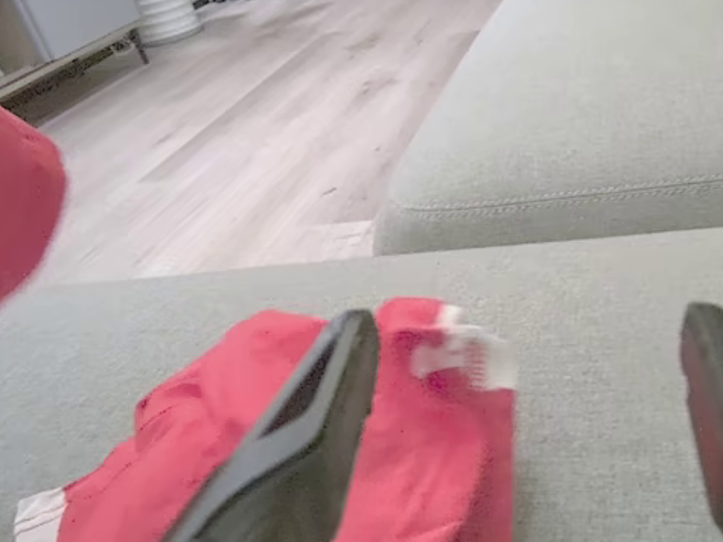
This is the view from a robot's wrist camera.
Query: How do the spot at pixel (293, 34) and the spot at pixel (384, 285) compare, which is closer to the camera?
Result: the spot at pixel (384, 285)
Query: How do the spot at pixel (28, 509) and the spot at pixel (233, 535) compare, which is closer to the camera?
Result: the spot at pixel (233, 535)
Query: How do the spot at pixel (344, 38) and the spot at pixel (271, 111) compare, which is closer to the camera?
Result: the spot at pixel (271, 111)
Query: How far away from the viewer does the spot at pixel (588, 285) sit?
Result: 39.4 cm
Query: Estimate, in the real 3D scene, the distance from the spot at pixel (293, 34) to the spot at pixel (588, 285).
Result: 279.6 cm
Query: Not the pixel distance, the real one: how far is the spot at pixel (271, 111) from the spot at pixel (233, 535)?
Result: 219.2 cm
